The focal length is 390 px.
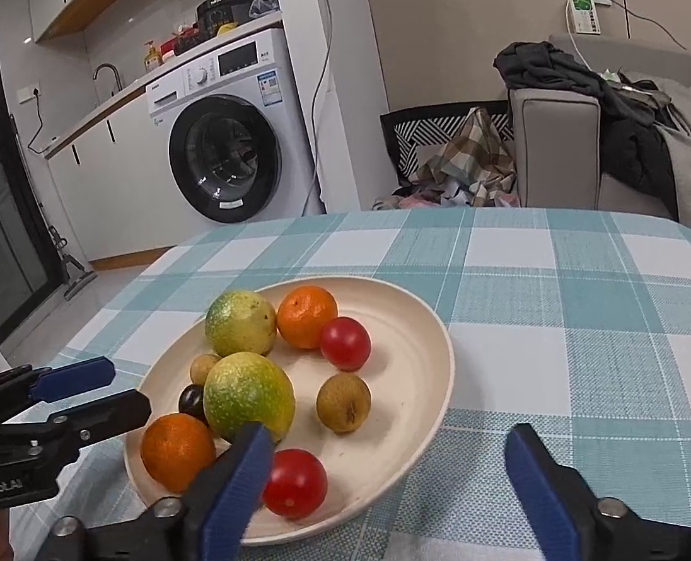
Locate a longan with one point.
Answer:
[203, 369]

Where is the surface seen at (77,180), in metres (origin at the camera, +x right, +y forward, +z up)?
(-1.511, 1.741, 0.609)

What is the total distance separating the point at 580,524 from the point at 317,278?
242mm

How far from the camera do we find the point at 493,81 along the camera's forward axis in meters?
1.317

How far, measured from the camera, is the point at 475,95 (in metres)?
1.376

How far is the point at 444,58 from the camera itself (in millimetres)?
1338

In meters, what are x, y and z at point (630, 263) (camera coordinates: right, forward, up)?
(0.233, 0.258, 0.022)

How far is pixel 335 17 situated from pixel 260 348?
1194 millimetres

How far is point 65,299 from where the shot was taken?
6.243ft

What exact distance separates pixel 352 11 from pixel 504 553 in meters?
1.504

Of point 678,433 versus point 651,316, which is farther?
point 651,316

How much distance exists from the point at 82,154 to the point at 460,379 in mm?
2169

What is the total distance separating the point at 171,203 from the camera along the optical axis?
157.8 cm

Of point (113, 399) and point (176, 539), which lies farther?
point (113, 399)

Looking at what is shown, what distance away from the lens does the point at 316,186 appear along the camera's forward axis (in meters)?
1.272

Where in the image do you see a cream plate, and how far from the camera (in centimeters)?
[422, 364], 21.0 centimeters

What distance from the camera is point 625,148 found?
0.662 m

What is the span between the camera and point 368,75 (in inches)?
51.59

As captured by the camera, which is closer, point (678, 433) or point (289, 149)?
point (678, 433)
